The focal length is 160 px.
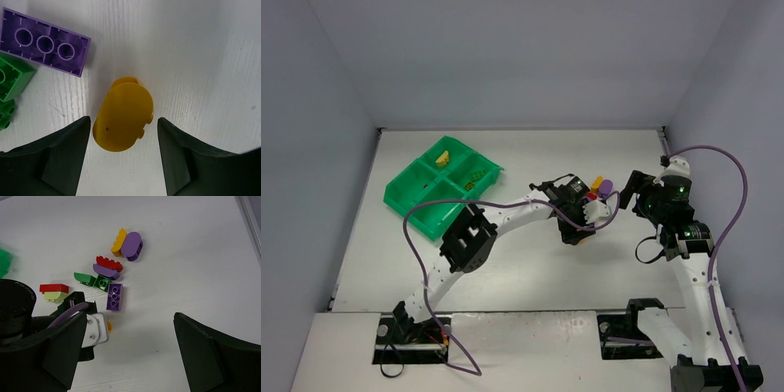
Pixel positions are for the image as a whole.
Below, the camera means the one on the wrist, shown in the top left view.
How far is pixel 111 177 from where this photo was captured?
0.185m

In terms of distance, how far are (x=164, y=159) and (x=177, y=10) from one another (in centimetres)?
12.1

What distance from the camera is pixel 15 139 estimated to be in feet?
0.540

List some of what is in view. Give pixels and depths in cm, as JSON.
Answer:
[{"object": "green brick", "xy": [10, 79], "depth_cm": 13.0}, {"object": "purple brick", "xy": [45, 42], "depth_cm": 12.3}, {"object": "yellow rounded lego", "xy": [123, 116], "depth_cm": 12.8}]

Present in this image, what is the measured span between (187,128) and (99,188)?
124mm

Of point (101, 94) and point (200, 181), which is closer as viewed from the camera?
point (200, 181)

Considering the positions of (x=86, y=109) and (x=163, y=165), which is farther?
(x=86, y=109)

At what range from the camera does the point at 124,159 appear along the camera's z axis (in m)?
0.178

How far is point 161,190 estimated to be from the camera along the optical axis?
0.193m

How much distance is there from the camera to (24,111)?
15.6 cm

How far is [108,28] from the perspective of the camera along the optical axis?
0.448ft

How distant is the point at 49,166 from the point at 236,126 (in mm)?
182

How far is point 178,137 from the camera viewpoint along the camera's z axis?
0.300 ft

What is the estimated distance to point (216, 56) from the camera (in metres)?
0.148

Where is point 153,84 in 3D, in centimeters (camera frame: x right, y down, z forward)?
(2.4, -1.5, 15.3)

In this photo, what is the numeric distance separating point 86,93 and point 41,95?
0.043 m

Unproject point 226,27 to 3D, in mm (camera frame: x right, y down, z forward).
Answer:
(87, -65, 140)

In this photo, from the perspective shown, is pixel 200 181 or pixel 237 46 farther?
pixel 237 46
